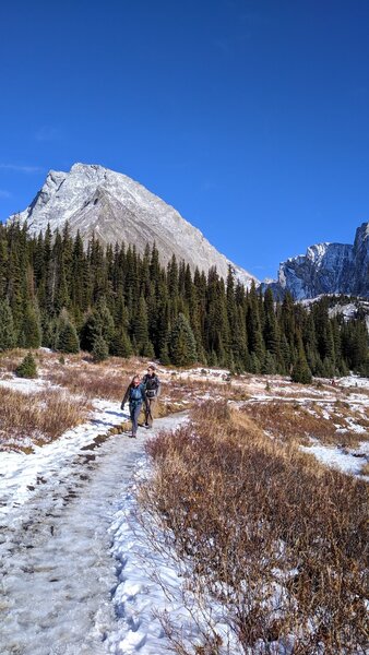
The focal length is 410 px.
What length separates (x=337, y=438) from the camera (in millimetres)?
22281

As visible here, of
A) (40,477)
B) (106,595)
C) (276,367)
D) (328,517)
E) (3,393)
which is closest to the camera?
(106,595)

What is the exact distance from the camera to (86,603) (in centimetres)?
394

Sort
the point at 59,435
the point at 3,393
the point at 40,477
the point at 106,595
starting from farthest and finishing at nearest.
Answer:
the point at 3,393 → the point at 59,435 → the point at 40,477 → the point at 106,595

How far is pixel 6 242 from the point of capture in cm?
7856

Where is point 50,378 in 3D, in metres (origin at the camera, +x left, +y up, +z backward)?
(8.43, -3.20, -25.58)

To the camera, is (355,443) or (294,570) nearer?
(294,570)

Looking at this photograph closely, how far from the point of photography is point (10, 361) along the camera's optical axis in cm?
3084

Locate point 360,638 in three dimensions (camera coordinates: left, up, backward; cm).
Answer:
(-134, -236, -309)

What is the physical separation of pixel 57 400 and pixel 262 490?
1181cm

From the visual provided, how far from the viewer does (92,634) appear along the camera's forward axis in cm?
346

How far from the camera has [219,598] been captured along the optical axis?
384 cm

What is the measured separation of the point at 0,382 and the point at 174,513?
1792 cm

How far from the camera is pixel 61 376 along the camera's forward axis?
88.9 feet

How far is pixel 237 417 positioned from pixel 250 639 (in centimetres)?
1713

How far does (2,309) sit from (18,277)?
32675 millimetres

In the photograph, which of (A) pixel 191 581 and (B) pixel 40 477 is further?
(B) pixel 40 477

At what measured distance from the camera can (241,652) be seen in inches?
121

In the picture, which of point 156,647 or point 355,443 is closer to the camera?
point 156,647

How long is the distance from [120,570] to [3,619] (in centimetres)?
135

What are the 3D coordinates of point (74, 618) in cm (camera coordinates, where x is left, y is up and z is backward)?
(100, -264, -368)

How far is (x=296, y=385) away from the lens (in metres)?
51.2

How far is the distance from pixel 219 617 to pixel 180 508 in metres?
2.25
